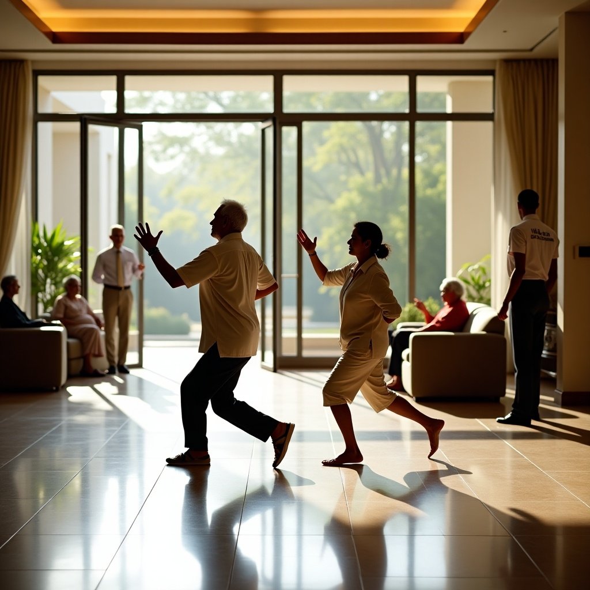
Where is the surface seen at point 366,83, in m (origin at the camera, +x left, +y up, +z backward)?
(-0.85, 2.51, -9.42)

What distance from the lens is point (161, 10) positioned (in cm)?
818

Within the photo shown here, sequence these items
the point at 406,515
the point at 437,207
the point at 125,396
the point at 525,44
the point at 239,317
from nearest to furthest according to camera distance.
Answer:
the point at 406,515
the point at 239,317
the point at 125,396
the point at 525,44
the point at 437,207

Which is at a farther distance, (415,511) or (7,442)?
(7,442)

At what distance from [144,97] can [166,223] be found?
3.27 metres

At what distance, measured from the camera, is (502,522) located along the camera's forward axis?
11.5 ft

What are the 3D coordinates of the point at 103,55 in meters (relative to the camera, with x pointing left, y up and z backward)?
(2.13, 2.67, -8.87)

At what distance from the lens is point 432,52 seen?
875 centimetres

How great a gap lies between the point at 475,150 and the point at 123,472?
8240 millimetres

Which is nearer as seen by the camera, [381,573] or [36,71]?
[381,573]

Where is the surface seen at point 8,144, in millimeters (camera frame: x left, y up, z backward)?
(3248, 1701, -9023)

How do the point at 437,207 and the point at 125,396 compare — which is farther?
the point at 437,207

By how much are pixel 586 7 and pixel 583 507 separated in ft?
15.6

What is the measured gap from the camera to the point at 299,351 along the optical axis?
941cm

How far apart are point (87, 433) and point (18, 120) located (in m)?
4.95

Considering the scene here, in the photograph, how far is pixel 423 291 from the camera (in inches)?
519

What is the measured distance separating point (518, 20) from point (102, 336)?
5236mm

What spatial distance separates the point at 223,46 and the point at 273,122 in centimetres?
104

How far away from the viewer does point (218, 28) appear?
845 centimetres

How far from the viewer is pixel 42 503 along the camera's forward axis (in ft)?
12.4

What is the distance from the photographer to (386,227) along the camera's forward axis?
14.7 meters

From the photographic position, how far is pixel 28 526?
11.3 ft

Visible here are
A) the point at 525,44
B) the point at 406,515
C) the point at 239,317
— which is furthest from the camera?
the point at 525,44
